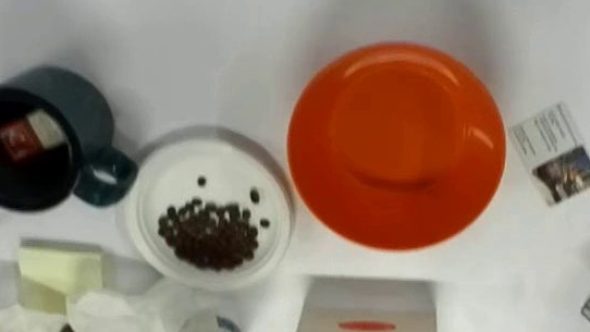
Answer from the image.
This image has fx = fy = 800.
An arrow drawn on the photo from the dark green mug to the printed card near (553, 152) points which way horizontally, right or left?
Right.
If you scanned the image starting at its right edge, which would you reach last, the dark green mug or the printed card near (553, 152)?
The dark green mug.
